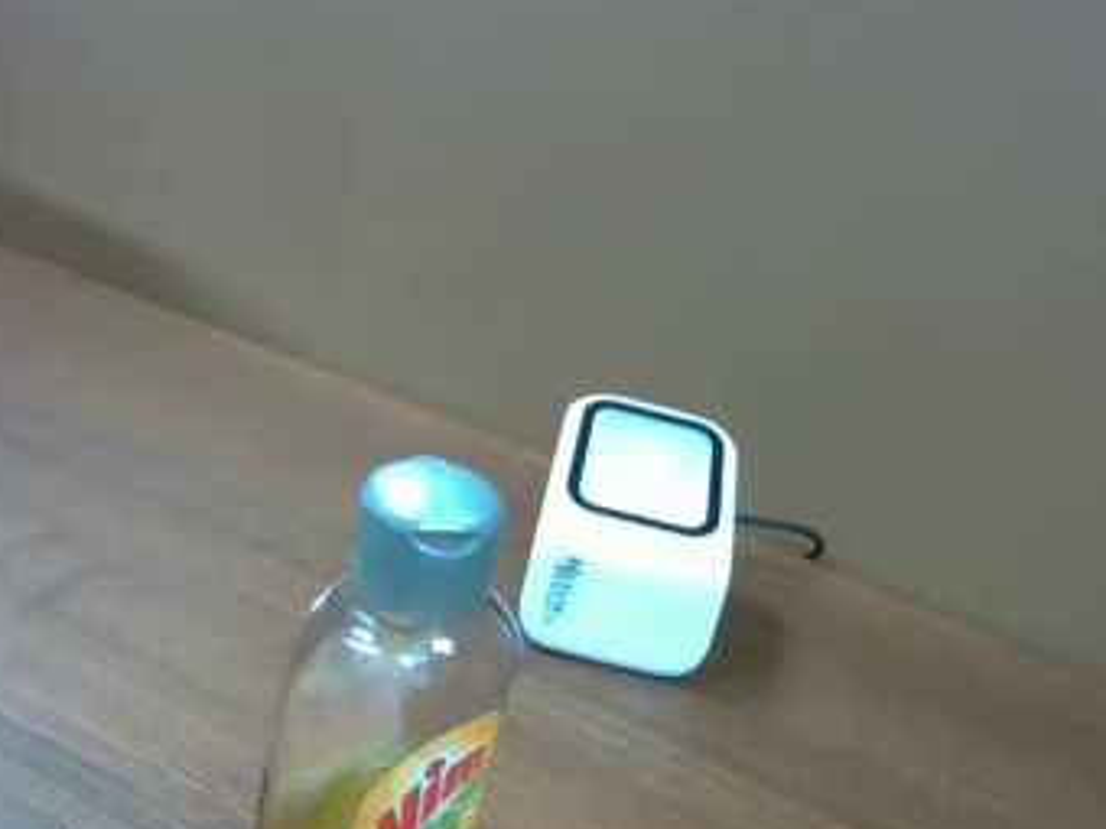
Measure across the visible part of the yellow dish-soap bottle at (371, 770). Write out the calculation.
Physical span ≈ 4.9 cm
Edge pixels: (270, 747), (479, 795)
Span in pixels = sqrt((479 - 270)^2 + (795 - 747)^2) = 214 px
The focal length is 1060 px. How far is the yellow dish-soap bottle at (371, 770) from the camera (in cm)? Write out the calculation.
Distance from the camera = focal length * physical span / span in pixels = 1060 * 4.9 / 214 = 24.3 cm
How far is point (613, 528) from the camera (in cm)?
46.9
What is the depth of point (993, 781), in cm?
47.1
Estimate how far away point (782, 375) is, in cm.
61.4
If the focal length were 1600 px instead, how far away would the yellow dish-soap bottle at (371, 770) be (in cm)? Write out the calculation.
Distance from the camera = focal length * physical span / span in pixels = 1600 * 4.9 / 214 = 36.6 cm
